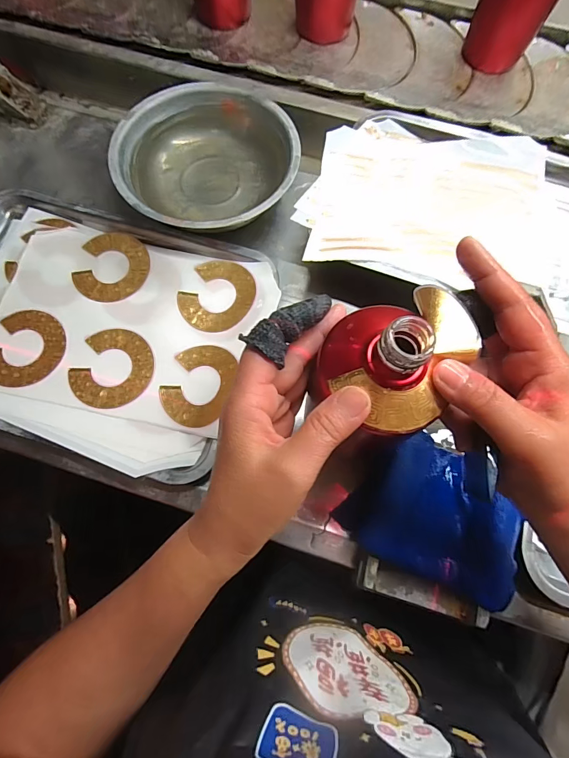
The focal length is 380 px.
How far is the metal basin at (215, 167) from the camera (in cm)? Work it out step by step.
Edge pixels: (107, 157), (300, 157)
Real size ≈ 21.9 cm
Apparent size = 300 - 107 = 193 px
Depth = focal length · real size / apparent size = 380 · 21.9 / 193 = 43.1 cm
